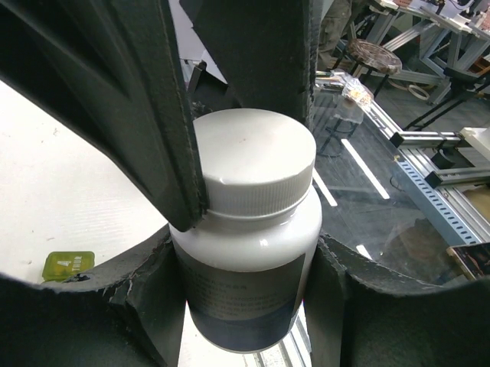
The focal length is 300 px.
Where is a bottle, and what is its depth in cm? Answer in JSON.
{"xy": [246, 258], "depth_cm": 8.2}
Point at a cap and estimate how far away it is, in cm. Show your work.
Location: (257, 153)
Edge pixels: (202, 171), (315, 150)
Apparent span = sqrt((315 - 202)^2 + (171 - 150)^2) = 115 px
Actual span: about 3.0 cm
Depth = focal length * actual span / apparent span = 300 * 3.0 / 115 = 7.8 cm
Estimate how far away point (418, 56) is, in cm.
313.9
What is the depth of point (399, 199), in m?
0.557
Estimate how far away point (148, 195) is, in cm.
7.6
